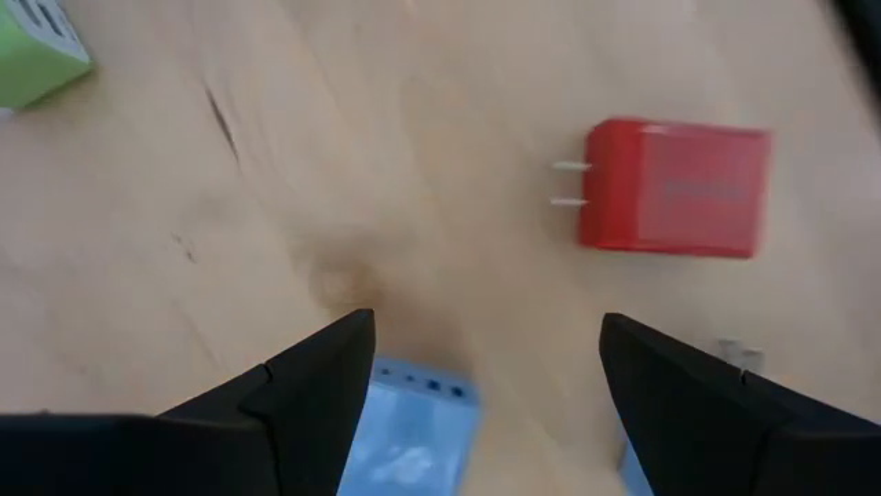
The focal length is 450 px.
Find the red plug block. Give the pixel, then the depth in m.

(676, 188), 0.15 m

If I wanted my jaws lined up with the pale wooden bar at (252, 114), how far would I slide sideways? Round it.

No pale wooden bar visible

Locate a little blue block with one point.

(410, 440)

